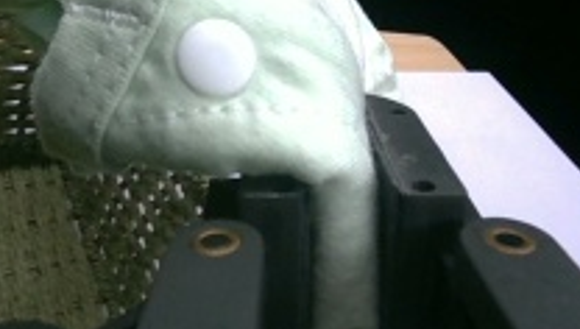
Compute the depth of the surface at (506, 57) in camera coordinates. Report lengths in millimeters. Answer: 1328 mm
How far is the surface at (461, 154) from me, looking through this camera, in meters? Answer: 0.62 m
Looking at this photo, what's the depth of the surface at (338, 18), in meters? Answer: 0.10 m
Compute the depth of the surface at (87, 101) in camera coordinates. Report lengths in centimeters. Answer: 8 cm
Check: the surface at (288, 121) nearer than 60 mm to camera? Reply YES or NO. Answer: NO
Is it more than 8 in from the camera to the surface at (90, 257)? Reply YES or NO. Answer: YES
